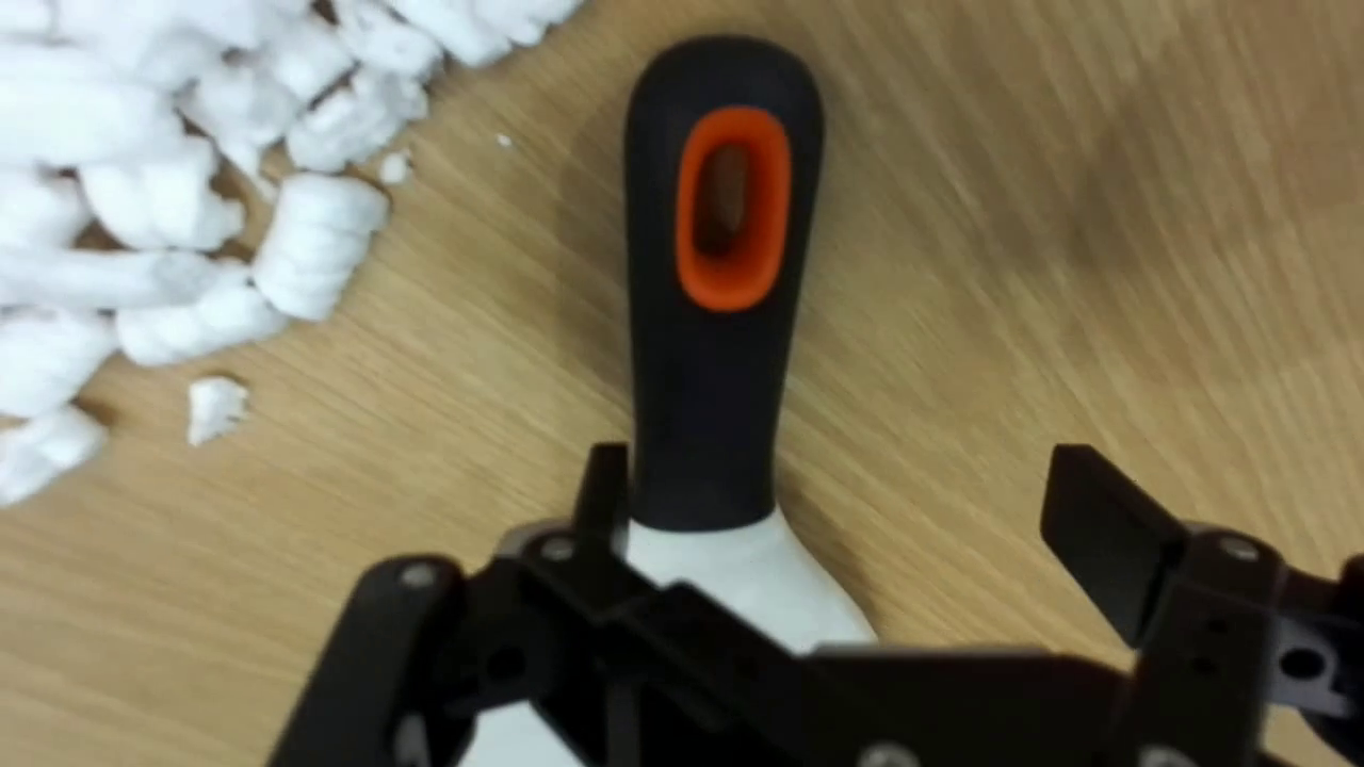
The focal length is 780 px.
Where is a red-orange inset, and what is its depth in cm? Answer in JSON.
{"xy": [727, 278], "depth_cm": 15.1}
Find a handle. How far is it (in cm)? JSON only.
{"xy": [727, 97], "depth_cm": 13.0}
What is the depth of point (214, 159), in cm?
14.0
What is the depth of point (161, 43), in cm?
12.7
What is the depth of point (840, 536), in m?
0.235
